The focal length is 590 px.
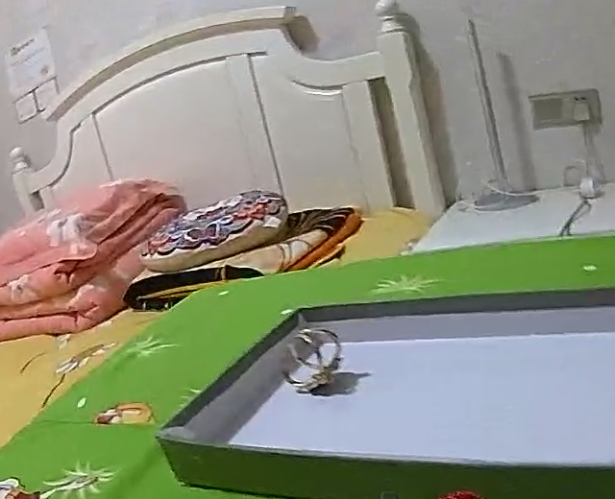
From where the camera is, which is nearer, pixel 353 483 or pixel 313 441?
pixel 353 483

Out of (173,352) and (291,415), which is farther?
(173,352)

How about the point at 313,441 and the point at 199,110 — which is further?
the point at 199,110

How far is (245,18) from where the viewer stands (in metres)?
1.555

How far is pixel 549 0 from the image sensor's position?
4.162 ft

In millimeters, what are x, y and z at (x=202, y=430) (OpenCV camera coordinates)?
(-65, 105, 338)

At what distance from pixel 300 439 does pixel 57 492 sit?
0.572 ft

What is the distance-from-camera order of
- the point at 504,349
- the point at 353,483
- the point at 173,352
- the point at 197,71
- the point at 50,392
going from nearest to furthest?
the point at 353,483, the point at 504,349, the point at 173,352, the point at 50,392, the point at 197,71

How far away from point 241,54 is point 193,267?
2.181 ft

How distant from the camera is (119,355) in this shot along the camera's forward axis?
58.7 cm

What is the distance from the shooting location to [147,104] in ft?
5.874

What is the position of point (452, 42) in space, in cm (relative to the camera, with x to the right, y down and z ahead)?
(33.8, -53.3, 140.5)

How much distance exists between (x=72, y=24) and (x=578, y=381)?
2.069m

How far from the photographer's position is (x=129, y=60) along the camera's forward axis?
175.7 cm

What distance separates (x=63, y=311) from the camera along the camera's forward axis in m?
1.462

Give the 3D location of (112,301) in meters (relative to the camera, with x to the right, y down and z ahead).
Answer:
(-0.498, 0.115, 1.458)

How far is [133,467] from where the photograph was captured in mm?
350

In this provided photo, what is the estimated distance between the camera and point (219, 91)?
1678 millimetres

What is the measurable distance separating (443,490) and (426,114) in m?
1.367

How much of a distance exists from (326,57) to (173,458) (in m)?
1.406

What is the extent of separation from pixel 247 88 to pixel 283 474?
1.494m

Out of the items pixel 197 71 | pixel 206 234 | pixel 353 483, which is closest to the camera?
pixel 353 483

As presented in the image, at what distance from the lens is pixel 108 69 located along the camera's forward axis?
1.795 metres
